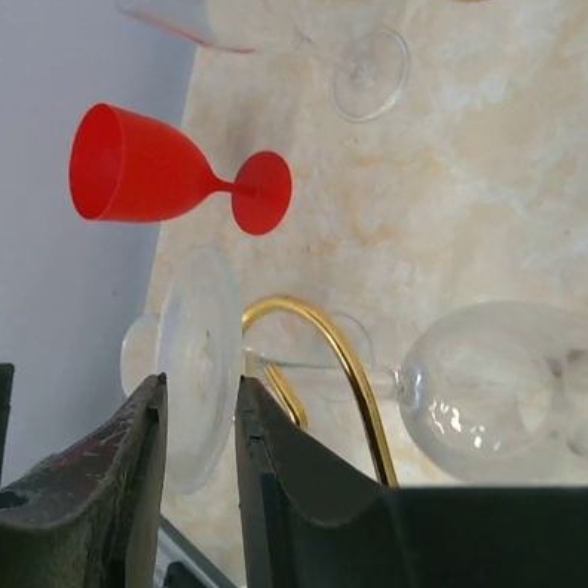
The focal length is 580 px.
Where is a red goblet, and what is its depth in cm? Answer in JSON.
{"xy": [159, 175], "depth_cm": 40.9}
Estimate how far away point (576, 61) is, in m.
0.331
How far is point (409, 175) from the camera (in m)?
0.410
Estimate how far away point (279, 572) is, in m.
0.073
